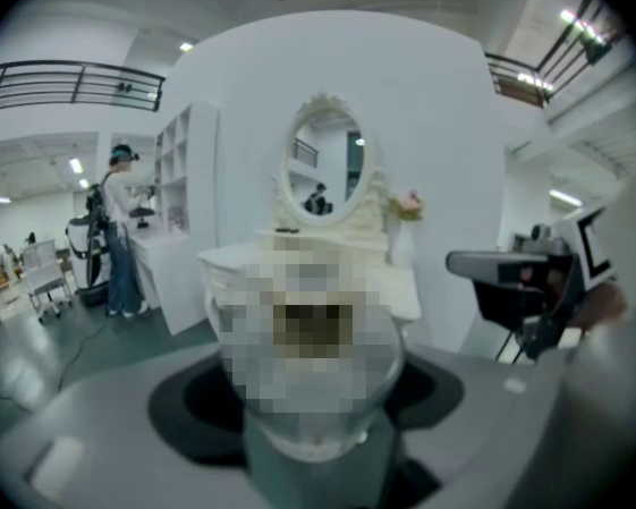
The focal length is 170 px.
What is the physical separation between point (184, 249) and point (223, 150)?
2.848ft

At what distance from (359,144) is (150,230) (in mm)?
2513

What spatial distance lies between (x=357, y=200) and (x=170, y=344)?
1.656 m

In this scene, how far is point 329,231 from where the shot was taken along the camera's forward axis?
0.867 meters

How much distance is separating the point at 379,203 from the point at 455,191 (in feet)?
1.136

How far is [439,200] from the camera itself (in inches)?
25.60

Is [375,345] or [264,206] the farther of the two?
[264,206]

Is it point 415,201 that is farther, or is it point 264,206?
point 264,206

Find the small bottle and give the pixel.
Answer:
(314,435)

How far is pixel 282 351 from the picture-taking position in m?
0.064

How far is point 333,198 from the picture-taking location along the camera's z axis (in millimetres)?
858

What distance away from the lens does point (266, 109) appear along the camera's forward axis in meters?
0.908

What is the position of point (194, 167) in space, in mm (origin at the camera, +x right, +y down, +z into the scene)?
(-959, -690, 1067)

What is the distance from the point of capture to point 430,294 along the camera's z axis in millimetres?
744

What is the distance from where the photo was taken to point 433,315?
0.753 metres

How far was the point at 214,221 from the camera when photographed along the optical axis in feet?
4.372

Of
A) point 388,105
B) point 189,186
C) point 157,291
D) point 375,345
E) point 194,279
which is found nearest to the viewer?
point 375,345

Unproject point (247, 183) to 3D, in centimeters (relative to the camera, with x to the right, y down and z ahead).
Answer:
(-49.3, -50.8, 109.9)
